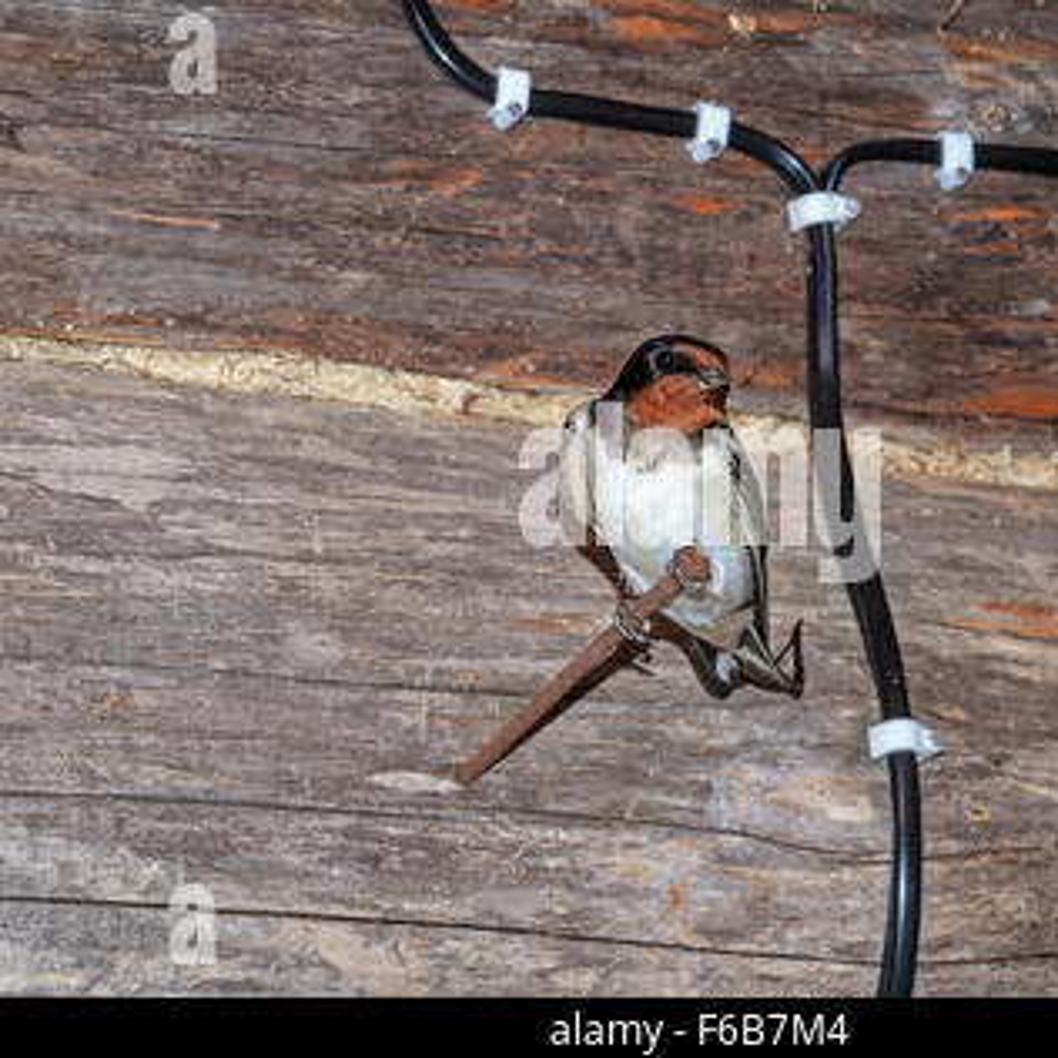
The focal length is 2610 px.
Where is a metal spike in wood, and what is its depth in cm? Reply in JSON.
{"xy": [587, 664], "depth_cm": 88.8}
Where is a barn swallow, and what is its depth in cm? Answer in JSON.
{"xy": [674, 503], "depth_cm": 94.4}
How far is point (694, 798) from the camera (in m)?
0.943
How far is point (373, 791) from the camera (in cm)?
91.9
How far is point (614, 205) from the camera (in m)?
1.036
